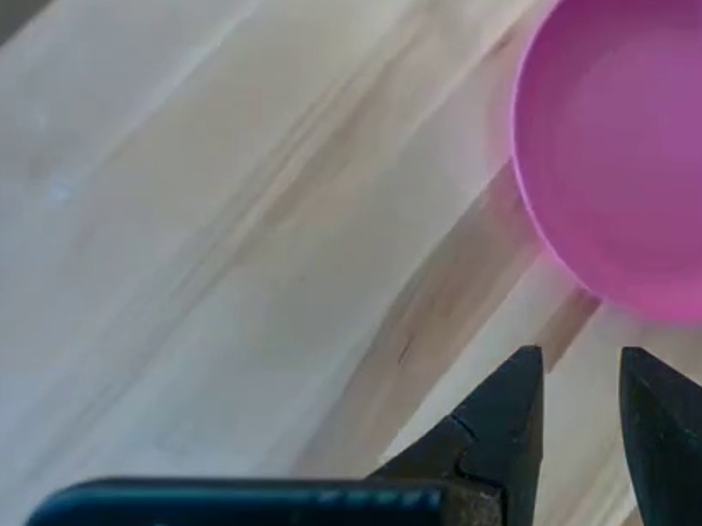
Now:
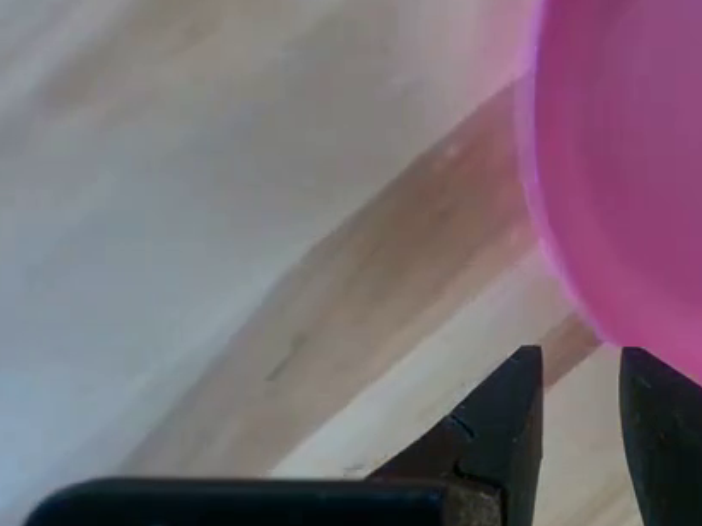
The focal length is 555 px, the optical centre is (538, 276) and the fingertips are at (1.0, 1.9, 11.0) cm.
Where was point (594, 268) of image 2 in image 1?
[581, 256]
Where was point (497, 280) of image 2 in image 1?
[522, 279]
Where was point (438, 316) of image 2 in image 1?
[490, 307]
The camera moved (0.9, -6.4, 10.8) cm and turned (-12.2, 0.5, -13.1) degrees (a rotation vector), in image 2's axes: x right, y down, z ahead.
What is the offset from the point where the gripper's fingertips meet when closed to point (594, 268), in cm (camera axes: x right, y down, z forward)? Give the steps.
In image 1: (581, 256)
Lens distortion: small
Corrected for the turn = (581, 256) rotated by (12.2, -0.5, 13.1) degrees = (595, 146)
Shift in y = 146 - 268 = -122 px
Pixels from centre = 146 - 276 = -130 px
Depth = (focal length * move down - pixels from centre * move ahead) / shift = (555 * (-6.4) - (-130) * 10.8) / (-122) = (-3552 - (-1404)) / (-122) = -2148 / (-122) = 17.6 cm
Right of the camera = (x - centre x) * depth / focal length = (594 - 538) * 17.6 / 555 = 1.8 cm
Down from the camera = (y - centre y) * depth / focal length = (268 - 276) * 17.6 / 555 = -0.3 cm
From the fingertips = (right, down, depth) - fingertips = (1.8, -0.3, 17.6) - (1.0, 1.9, 11.0) = (0.8, -2.2, 6.6) cm
Between the fingers? no
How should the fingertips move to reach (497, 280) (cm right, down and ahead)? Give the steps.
In image 1: (522, 279)
Lens distortion: small
Corrected for the turn = (522, 279) rotated by (12.2, -0.5, 13.1) degrees = (530, 156)
Shift in y = 156 - 280 = -124 px
Pixels from centre = 156 - 276 = -120 px
Depth = (focal length * move down - pixels from centre * move ahead) / shift = (555 * (-6.4) - (-120) * 10.8) / (-124) = (-3552 - (-1296)) / (-124) = -2256 / (-124) = 18.2 cm
Right of the camera = (x - centre x) * depth / focal length = (497 - 538) * 18.2 / 555 = -1.3 cm
Down from the camera = (y - centre y) * depth / focal length = (280 - 276) * 18.2 / 555 = 0.1 cm
From the fingertips = (right, down, depth) - fingertips = (-1.3, 0.1, 18.2) - (1.0, 1.9, 11.0) = (-2.3, -1.8, 7.2) cm
Between the fingers? no
